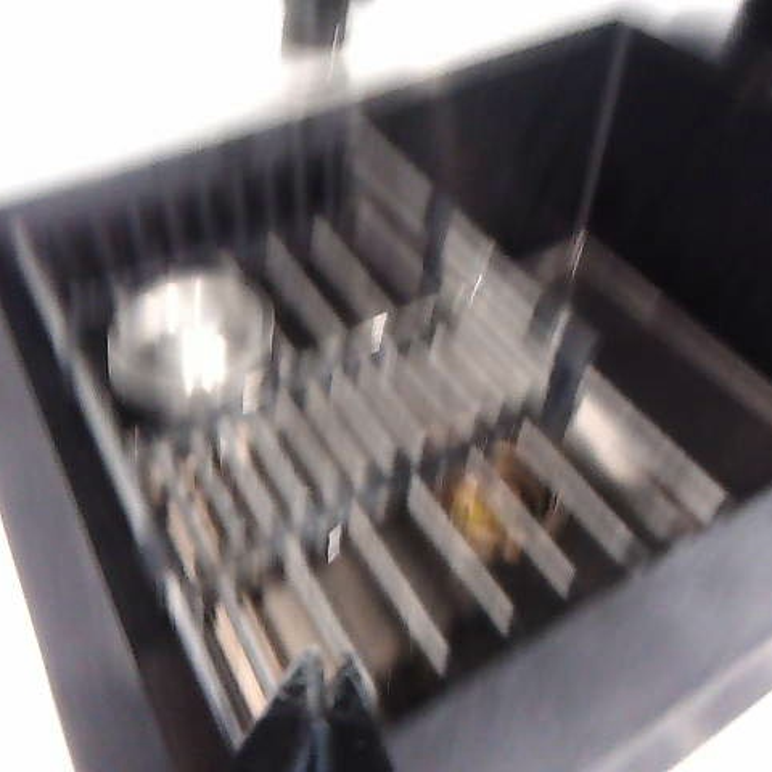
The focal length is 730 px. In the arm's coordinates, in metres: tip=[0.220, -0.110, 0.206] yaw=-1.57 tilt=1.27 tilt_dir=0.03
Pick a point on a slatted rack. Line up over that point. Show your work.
Slatted rack: at (401, 467)
Going straight down, the gripper lands: below the picture
Gap right in the picture ≈ -0.006 m
Gap up in the picture ≈ 0.176 m
Picture right, in the arm's axes = (cos(yaw), sin(yaw)) = (cos(-1.57), sin(-1.57)) = (0.001, -1.000)
Picture up, in the arm's axes = (-sin(yaw), cos(yaw)) = (1.000, 0.001)
Move = gap right × picture right + gap up × picture up = -0.006 × (0.001, -1.000) + 0.176 × (1.000, 0.001) = (0.176, 0.006) m
Target = tip + move = (0.220, -0.110) + (0.176, 0.006) = (0.396, -0.104) m
Length of the move = √(0.176² + 0.006²) = 0.176 m
Lined up before the move (within 0.02 m)? 0.176 ≥ 0.02, so no
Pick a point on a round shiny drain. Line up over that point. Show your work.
Round shiny drain: at (192, 341)
Going straight down, the gripper lands: below the picture
Gap right in the picture ≈ -0.115 m
Gap up in the picture ≈ 0.242 m
Picture right, in the arm's axes = (cos(yaw), sin(yaw)) = (cos(-1.57), sin(-1.57)) = (0.001, -1.000)
Picture up, in the arm's axes = (-sin(yaw), cos(yaw)) = (1.000, 0.001)
Move = gap right × picture right + gap up × picture up = -0.115 × (0.001, -1.000) + 0.242 × (1.000, 0.001) = (0.242, 0.115) m
Target = tip + move = (0.220, -0.110) + (0.242, 0.115) = (0.462, 0.005) m
Length of the move = √(0.242² + 0.115²) = 0.268 m
Lined up before the move (within 0.02 m)? 0.268 ≥ 0.02, so no
